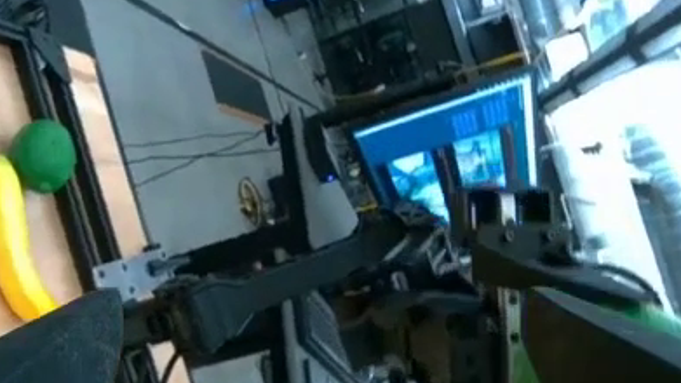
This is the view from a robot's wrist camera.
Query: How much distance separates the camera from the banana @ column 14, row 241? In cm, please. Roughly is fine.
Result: ~50 centimetres
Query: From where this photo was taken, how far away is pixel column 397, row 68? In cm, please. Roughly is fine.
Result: ~545 centimetres
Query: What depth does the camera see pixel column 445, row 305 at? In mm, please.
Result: ~331 millimetres
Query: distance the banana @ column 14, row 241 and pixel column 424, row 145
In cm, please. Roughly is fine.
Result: ~101 centimetres
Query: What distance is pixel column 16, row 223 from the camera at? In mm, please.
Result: ~504 millimetres
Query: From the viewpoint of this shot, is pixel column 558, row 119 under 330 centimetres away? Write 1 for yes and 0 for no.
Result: 0
